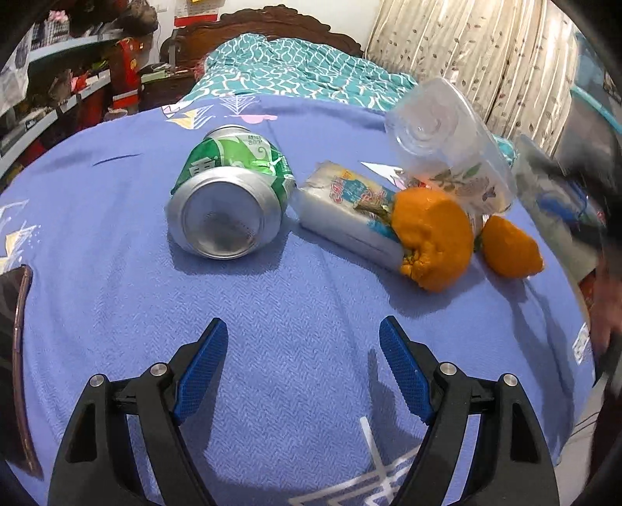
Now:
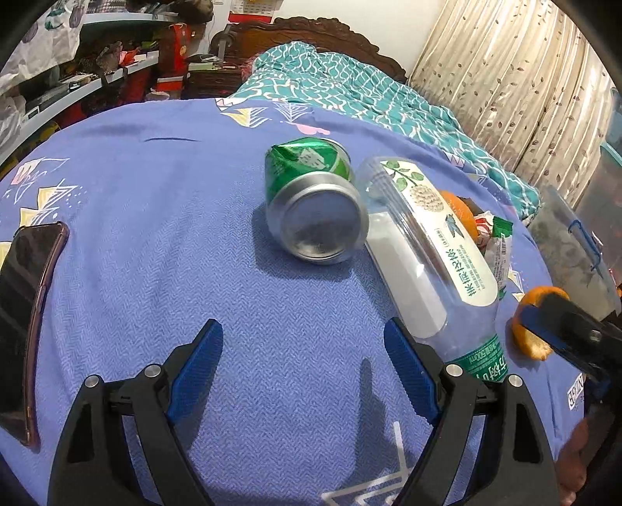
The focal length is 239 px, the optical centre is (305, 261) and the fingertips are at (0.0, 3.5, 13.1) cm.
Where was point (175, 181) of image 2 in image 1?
[121, 200]
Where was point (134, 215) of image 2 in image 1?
[84, 243]
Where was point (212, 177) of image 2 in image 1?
[153, 188]
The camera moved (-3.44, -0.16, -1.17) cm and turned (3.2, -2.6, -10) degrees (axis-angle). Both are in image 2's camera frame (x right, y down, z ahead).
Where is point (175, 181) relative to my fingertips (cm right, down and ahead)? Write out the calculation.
In image 1: (121, 200)
Lens distortion: too large to triangulate
Depth ≈ 19.1 cm
Right of the camera ≈ -12.2 cm
Down from the camera ≈ -7.4 cm
Offset = (right, down, depth) - fingertips = (-12.2, -7.4, 19.1) - (0.0, 3.5, 13.1) = (-12.2, -10.9, 6.0) cm
Would closing now pinch that exact spot? no
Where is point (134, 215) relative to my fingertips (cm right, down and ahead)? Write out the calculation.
In image 1: (84, 243)
Lens distortion: too large to triangulate
Depth ≈ 15.4 cm
Right of the camera ≈ -13.8 cm
Down from the camera ≈ -3.7 cm
Offset = (right, down, depth) - fingertips = (-13.8, -3.7, 15.4) - (0.0, 3.5, 13.1) = (-13.8, -7.2, 2.3) cm
Would closing now pinch that exact spot? no
